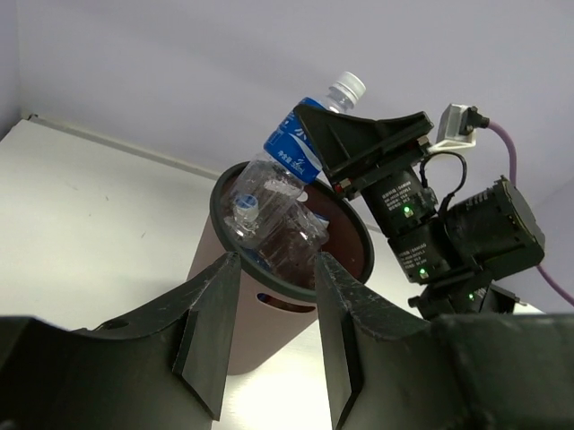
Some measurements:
(1) farther from camera: the surface at (102, 164) or the surface at (517, 148)?
Solution: The surface at (517, 148)
(2) How far away from the viewer does the surface at (558, 282) sit (centimetres)? Say it as you would aloud.
Solution: Eighty-three centimetres
(3) So how far away from us is the surface at (89, 242) in this picture (centimetres)? Say it as you would aloud.
Solution: Fifty-three centimetres
(4) Estimate the distance between the camera and the surface at (549, 167). In centimetres, please. Say it as you would aloud.
Solution: Eighty-five centimetres
(5) how far away is the surface at (354, 405) from the camera in this shot
In centimetres, please. Say it as you would aloud.
Solution: Seven centimetres
